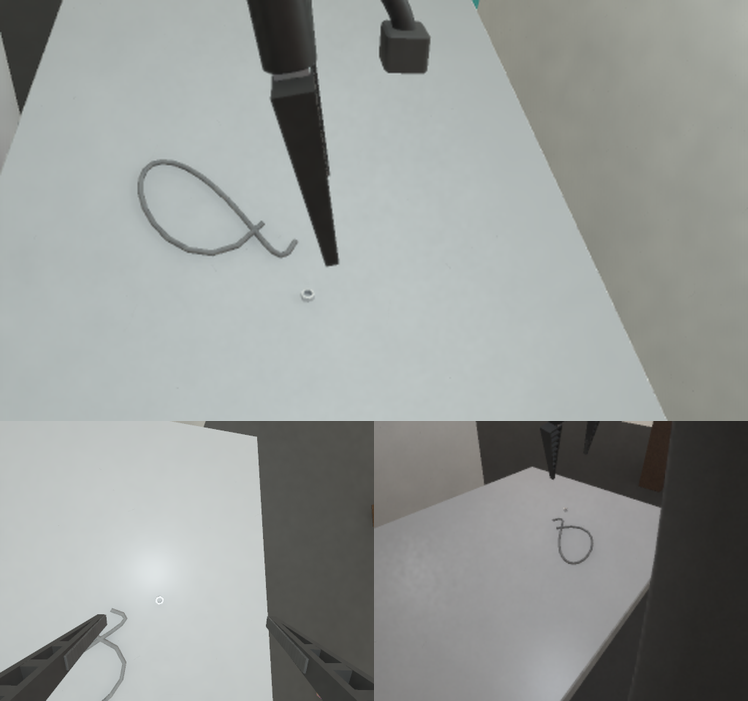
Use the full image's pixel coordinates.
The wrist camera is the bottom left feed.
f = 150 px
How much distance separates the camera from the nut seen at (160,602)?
roughly 19.4 cm
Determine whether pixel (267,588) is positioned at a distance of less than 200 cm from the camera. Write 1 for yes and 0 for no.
1
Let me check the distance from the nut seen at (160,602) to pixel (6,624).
roughly 16.5 cm
